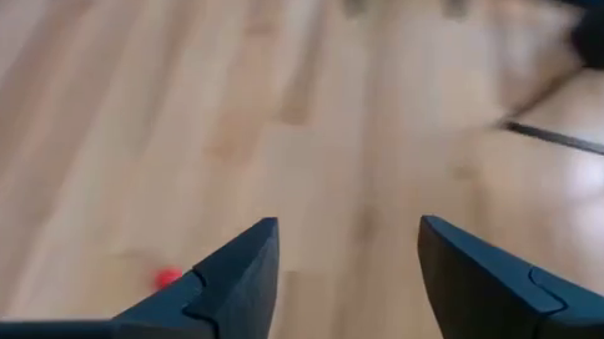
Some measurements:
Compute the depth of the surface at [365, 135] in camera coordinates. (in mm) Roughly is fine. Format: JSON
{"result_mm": 385}
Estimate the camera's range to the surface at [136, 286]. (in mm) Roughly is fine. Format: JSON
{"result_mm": 297}
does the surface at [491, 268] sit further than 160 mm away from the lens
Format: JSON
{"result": false}
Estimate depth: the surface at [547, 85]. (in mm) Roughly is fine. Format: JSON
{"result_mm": 458}
